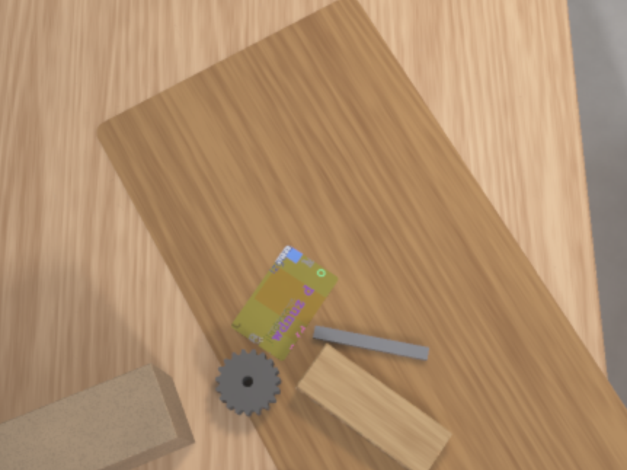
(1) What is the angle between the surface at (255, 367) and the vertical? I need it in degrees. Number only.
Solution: 89
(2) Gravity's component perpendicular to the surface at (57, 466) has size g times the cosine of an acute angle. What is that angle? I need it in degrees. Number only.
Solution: 0
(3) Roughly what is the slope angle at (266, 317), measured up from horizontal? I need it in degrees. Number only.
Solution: 0
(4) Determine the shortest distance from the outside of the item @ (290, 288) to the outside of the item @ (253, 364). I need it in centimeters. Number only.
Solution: 0.4
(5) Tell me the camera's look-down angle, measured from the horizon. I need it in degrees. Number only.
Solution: 75
